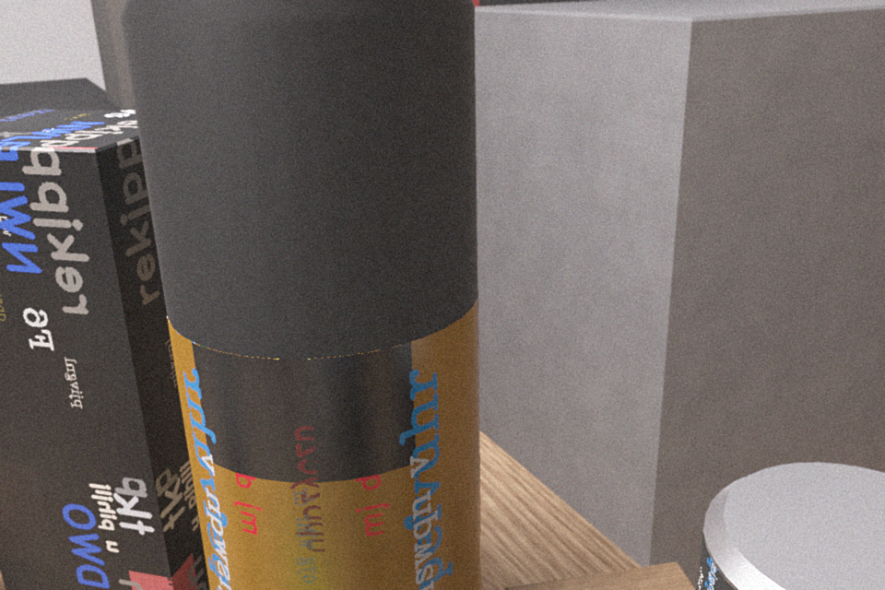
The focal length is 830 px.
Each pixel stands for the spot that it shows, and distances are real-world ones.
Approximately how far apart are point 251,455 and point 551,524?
0.692 ft

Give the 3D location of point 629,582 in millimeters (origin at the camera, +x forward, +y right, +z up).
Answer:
(281, 63, -97)

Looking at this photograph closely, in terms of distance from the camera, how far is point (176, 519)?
28.9cm

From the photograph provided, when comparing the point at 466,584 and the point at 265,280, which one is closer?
the point at 265,280

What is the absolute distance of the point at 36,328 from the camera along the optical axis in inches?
10.39

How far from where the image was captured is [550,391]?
1210 millimetres

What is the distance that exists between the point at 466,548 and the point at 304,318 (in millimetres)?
95

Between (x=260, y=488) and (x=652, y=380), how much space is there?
84.6cm

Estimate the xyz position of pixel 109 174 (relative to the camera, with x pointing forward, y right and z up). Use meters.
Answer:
(0.241, -0.097, 0.035)

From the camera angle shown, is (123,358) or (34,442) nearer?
(123,358)

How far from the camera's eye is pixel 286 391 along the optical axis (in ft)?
0.67

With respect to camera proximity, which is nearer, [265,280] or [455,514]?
[265,280]

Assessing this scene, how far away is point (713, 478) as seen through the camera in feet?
3.59

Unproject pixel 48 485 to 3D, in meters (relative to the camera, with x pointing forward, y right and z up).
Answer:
(0.288, -0.137, -0.066)

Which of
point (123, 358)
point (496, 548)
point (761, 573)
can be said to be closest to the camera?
point (761, 573)

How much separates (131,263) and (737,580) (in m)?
0.19

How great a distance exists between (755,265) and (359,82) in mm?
914

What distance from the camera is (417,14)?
0.18 meters

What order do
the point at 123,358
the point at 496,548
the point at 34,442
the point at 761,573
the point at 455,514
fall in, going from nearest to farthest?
the point at 761,573 → the point at 455,514 → the point at 123,358 → the point at 34,442 → the point at 496,548

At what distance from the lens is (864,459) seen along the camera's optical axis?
1.26 meters

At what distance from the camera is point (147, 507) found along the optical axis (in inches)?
11.01

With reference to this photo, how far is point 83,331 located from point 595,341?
2.914 feet

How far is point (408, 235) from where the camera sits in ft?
0.65
